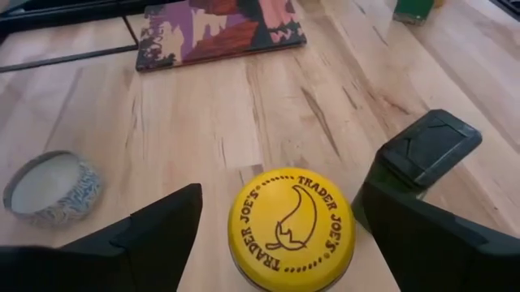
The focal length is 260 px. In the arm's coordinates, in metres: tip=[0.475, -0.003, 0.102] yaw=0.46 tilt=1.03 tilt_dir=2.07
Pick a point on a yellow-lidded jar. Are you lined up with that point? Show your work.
Yellow-lidded jar: pixel (291, 228)
Spot straight below the gripper: (286, 194)
Offset right in the image ~ 0.001 m
Offset up in the image ~ -0.017 m
Image right, in the arm's axes = (cos(yaw), sin(yaw)) = (cos(0.46), sin(0.46)) = (0.896, 0.444)
Image up, in the arm's axes = (-sin(yaw), cos(yaw)) = (-0.444, 0.896)
Move = offset right * image right + offset up * image up = 0.001 * (0.896, 0.444) + (-0.017) * (-0.444, 0.896) = (0.008, -0.015) m
Goal = tip + move = (0.475, -0.003) + (0.008, -0.015) = (0.483, -0.018) m
Length of the move = sqrt(0.008**2 + (-0.015)**2) = 0.017 m
Lined up (within 0.02 m)? 0.017 < 0.02, so yes
